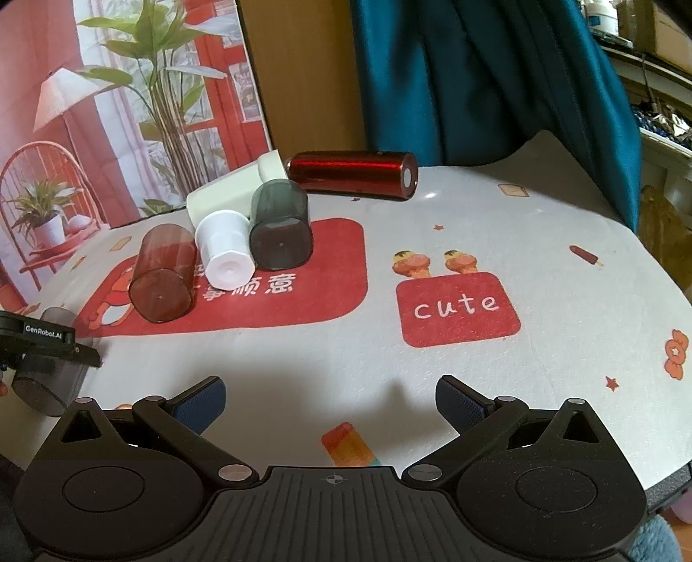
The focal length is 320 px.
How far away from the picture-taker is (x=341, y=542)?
40 millimetres

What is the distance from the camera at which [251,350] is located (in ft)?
0.790

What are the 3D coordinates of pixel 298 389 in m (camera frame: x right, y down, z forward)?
(-0.025, 0.058, 0.209)

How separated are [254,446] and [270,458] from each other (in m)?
0.014

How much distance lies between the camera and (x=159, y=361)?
0.246 m

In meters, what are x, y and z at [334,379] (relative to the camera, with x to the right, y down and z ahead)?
(-0.001, 0.051, 0.210)

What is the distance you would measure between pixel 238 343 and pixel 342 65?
45.2 centimetres

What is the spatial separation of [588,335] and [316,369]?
20.9 cm

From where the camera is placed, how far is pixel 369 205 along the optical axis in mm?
395

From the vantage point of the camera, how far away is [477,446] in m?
0.065

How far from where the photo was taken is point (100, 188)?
62.7cm

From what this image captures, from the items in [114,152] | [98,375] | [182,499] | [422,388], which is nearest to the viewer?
[182,499]

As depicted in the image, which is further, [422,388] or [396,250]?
[396,250]

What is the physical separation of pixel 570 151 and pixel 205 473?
1.715ft

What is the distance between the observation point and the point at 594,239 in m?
0.273

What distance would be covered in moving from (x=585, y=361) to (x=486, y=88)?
0.390m

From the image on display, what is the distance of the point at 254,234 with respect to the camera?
28.8 cm

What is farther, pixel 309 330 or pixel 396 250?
pixel 396 250

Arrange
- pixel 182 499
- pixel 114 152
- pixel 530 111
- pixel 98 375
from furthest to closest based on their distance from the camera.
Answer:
pixel 114 152 > pixel 530 111 > pixel 98 375 > pixel 182 499

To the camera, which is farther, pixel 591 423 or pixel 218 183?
pixel 218 183

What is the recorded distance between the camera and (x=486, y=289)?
0.248m

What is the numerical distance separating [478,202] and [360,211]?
5.93 inches

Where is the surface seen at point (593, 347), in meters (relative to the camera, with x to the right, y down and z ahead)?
(0.190, 0.033, 0.181)
